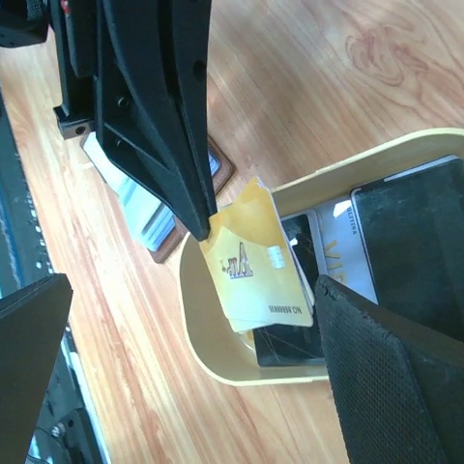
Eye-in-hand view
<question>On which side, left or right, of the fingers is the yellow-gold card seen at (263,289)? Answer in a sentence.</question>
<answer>To reach the yellow-gold card seen at (263,289), the hand has to go right.</answer>
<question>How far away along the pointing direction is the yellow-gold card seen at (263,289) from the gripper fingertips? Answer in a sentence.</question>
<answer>The forward distance from the fingertips along the gripper's axis to the yellow-gold card seen at (263,289) is 17 millimeters.</answer>
